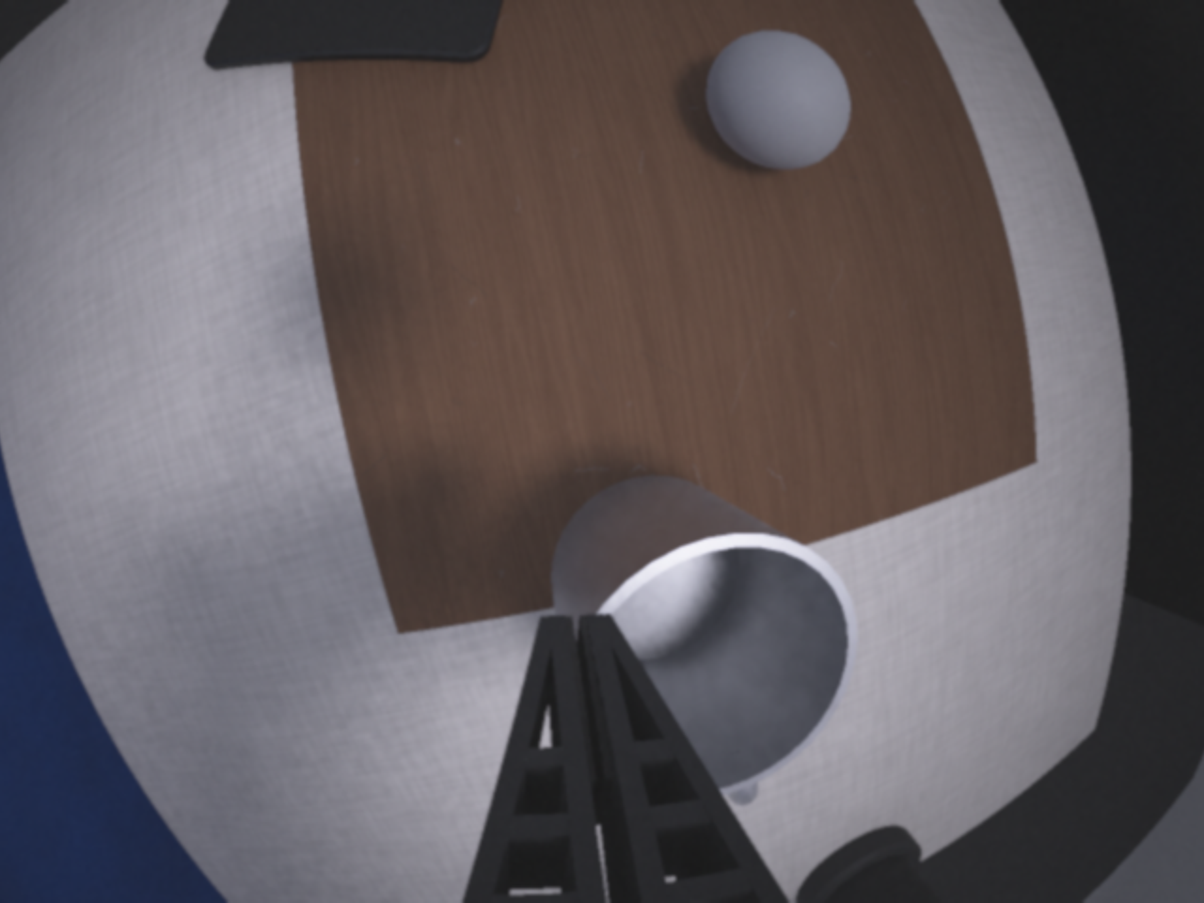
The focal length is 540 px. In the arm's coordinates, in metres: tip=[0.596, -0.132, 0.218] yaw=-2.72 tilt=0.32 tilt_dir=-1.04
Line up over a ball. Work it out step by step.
Ball: pixel (777, 100)
Going straight down, the gripper lands at: (548, 500)
Gap right in the picture ~ 0.077 m
Gap up in the picture ~ 0.143 m
Picture right, in the arm's axes = (cos(yaw), sin(yaw)) = (cos(-2.72), sin(-2.72)) = (-0.912, -0.409)
Picture up, in the arm's axes = (-sin(yaw), cos(yaw)) = (0.409, -0.912)
Move = gap right * picture right + gap up * picture up = 0.077 * (-0.912, -0.409) + 0.143 * (0.409, -0.912) = (-0.012, -0.162) m
New position = tip + move = (0.596, -0.132) + (-0.012, -0.162) = (0.584, -0.294) m
Distance to move = sqrt((-0.012)**2 + (-0.162)**2) = 0.162 m
Already lined up (within 0.02 m)? 0.162 >= 0.02, so no
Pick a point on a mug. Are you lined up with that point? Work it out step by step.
Mug: pixel (713, 619)
Going straight down, the gripper lands at: (548, 500)
Gap right in the picture ~ 0.069 m
Gap up in the picture ~ -0.051 m
Picture right, in the arm's axes = (cos(yaw), sin(yaw)) = (cos(-2.72), sin(-2.72)) = (-0.912, -0.409)
Picture up, in the arm's axes = (-sin(yaw), cos(yaw)) = (0.409, -0.912)
Move = gap right * picture right + gap up * picture up = 0.069 * (-0.912, -0.409) + (-0.051) * (0.409, -0.912) = (-0.084, 0.018) m
New position = tip + move = (0.596, -0.132) + (-0.084, 0.018) = (0.512, -0.114) m
Distance to move = sqrt((-0.084)**2 + 0.018**2) = 0.086 m
Lined up (within 0.02 m)? 0.086 >= 0.02, so no
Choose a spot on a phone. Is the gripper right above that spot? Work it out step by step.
Phone: pixel (352, 31)
Going straight down, the gripper lands at: (548, 500)
Gap right in the picture ~ -0.084 m
Gap up in the picture ~ 0.204 m
Picture right, in the arm's axes = (cos(yaw), sin(yaw)) = (cos(-2.72), sin(-2.72)) = (-0.912, -0.409)
Picture up, in the arm's axes = (-sin(yaw), cos(yaw)) = (0.409, -0.912)
Move = gap right * picture right + gap up * picture up = -0.084 * (-0.912, -0.409) + 0.204 * (0.409, -0.912) = (0.160, -0.152) m
New position = tip + move = (0.596, -0.132) + (0.160, -0.152) = (0.756, -0.284) m
Distance to move = sqrt(0.160**2 + (-0.152)**2) = 0.221 m
Lined up (within 0.02 m)? 0.221 >= 0.02, so no
